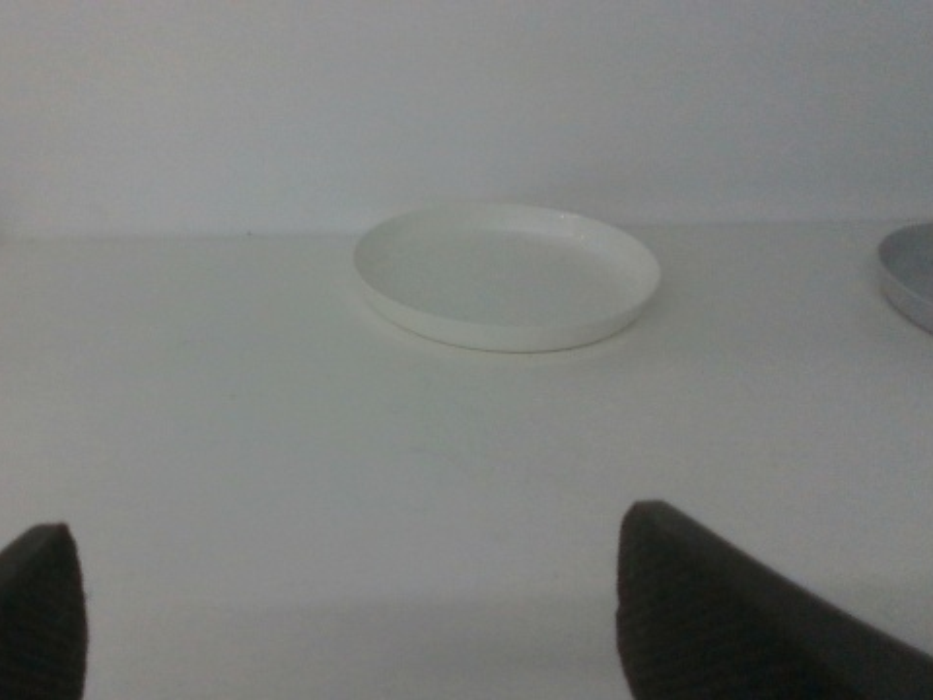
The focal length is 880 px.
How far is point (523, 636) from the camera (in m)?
0.310
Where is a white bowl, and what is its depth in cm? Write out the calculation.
Pixel: (506, 279)
Edge pixels: (360, 278), (659, 278)
Size in pixels = 659 - 360 = 299 px
Physical size ~ 18.0 cm
Depth = focal length * physical size / size in pixels = 880 * 18.0 / 299 = 53.0 cm
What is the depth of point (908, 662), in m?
0.077
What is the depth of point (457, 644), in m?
0.308
